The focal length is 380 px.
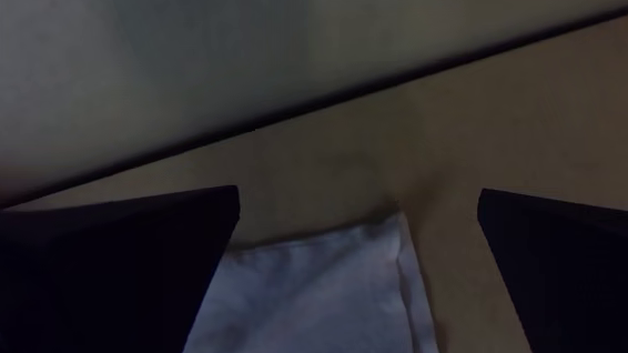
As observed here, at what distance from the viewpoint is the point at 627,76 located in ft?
0.610

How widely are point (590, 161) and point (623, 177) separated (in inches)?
0.99

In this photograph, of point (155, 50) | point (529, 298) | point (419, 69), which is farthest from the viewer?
point (419, 69)

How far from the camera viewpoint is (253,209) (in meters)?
0.238

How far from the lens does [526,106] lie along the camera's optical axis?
0.673 feet

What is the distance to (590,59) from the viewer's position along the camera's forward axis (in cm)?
19.7

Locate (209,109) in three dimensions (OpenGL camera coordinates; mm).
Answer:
(-72, 43, -251)

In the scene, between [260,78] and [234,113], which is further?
[234,113]

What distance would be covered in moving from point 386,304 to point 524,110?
5.55 inches

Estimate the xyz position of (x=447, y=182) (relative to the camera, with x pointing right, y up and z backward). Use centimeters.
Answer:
(7.6, -0.5, -20.9)

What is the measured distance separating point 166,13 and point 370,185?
146 millimetres

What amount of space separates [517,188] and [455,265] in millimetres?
57

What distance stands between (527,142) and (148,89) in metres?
0.233

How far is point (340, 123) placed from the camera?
0.237m

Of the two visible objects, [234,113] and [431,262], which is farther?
[234,113]

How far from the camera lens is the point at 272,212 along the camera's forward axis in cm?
23.4

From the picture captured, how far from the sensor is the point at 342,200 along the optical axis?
22.4 centimetres

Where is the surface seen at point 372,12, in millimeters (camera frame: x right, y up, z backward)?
(30, 87, -189)

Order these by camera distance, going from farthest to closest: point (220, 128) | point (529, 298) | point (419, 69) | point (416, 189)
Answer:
1. point (220, 128)
2. point (419, 69)
3. point (416, 189)
4. point (529, 298)

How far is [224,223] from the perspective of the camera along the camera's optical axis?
4.11 inches

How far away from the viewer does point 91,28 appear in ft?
0.534

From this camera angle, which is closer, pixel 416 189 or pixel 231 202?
pixel 231 202

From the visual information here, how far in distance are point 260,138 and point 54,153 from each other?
188 millimetres
